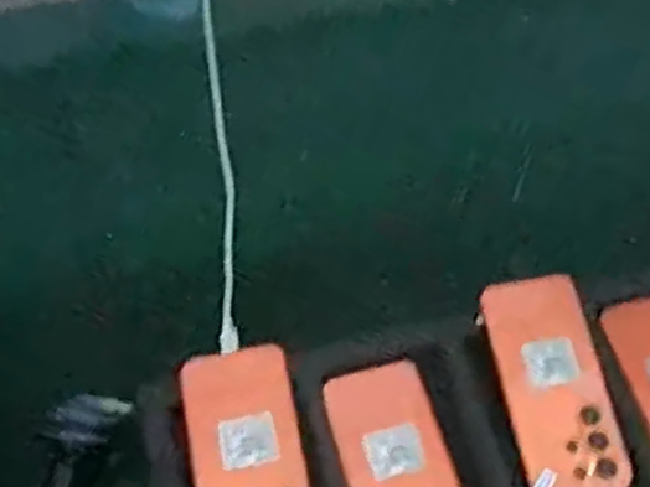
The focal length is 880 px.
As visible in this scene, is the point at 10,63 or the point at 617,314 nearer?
the point at 617,314

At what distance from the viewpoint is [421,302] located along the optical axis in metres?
0.704

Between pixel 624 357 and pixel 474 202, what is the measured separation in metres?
0.174

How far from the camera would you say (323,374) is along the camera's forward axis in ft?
2.222

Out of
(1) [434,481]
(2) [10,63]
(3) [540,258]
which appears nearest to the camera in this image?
(1) [434,481]

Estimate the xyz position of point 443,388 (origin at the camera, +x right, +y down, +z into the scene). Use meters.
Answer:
(0.092, 0.113, 0.682)

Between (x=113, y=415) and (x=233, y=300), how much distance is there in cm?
14.7

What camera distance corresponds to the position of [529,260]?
71.5cm

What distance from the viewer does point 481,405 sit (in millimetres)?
677

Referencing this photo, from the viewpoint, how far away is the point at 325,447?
65.6cm

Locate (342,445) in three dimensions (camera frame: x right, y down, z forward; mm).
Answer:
(14, 152, 656)

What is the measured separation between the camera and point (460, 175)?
74.2 centimetres

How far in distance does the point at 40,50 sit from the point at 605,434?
2.613 ft

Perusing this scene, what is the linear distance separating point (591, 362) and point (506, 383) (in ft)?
0.229

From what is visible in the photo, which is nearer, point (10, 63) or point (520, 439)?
point (520, 439)

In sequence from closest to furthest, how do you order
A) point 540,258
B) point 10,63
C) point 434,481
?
point 434,481 < point 540,258 < point 10,63

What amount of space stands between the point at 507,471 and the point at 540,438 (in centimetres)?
3.6

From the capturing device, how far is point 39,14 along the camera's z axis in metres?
1.074

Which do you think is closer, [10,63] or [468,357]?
[468,357]

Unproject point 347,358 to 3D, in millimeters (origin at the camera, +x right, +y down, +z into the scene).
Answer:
(18, 90, 685)

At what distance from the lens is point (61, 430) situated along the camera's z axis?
70.6cm

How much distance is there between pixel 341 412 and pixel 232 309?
0.116m

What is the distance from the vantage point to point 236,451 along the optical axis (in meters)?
0.641
